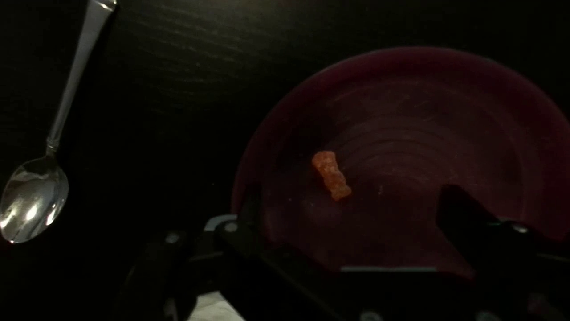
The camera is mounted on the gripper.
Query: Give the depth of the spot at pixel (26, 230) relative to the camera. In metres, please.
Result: 0.202
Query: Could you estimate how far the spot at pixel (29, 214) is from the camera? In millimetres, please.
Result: 201
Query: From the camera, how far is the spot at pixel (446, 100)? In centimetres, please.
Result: 17.5
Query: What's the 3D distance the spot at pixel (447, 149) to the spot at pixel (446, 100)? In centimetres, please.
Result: 2.7
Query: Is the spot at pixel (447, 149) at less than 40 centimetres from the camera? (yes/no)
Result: Yes.
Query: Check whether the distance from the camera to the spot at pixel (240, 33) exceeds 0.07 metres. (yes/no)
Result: Yes.
